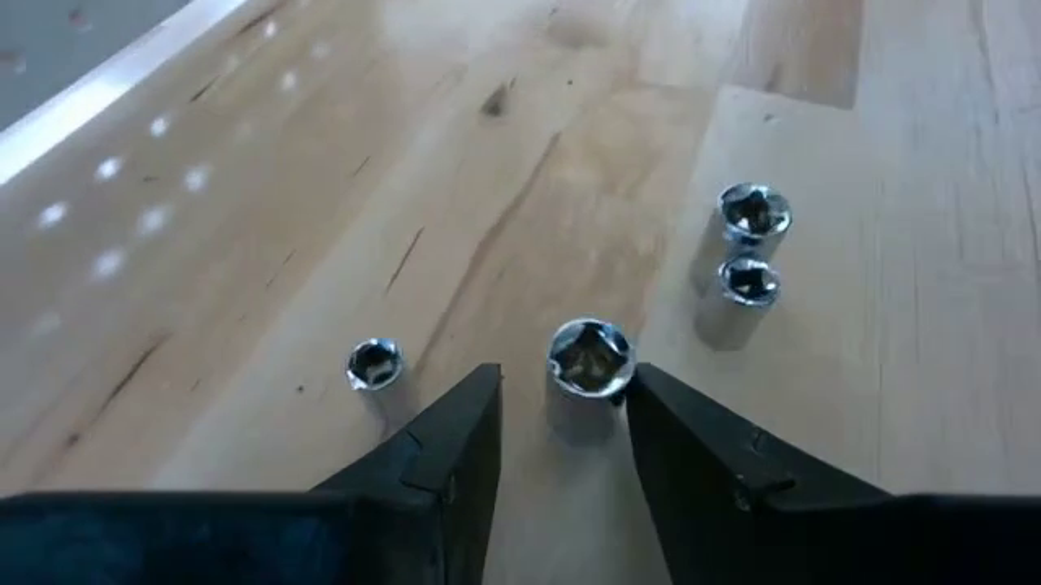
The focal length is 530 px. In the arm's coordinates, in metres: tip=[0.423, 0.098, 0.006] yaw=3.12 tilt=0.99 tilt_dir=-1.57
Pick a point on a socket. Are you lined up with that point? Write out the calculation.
Socket: at (589, 358)
Going straight down, the gripper lands at: (572, 388)
Offset right in the image ≈ 0.003 m
Offset up in the image ≈ 0.001 m
Image right, in the arm's axes = (cos(yaw), sin(yaw)) = (cos(3.12), sin(3.12)) = (-1.000, 0.022)
Image up, in the arm's axes = (-sin(yaw), cos(yaw)) = (-0.022, -1.000)
Move = offset right × image right + offset up × image up = 0.003 × (-1.000, 0.022) + 0.001 × (-0.022, -1.000) = (-0.003, -0.001) m
New position = tip + move = (0.423, 0.098) + (-0.003, -0.001) = (0.420, 0.097) m
Length of the move = √((-0.003)² + (-0.001)²) = 0.003 m
Lined up (within 0.02 m)? 0.003 < 0.02, so yes
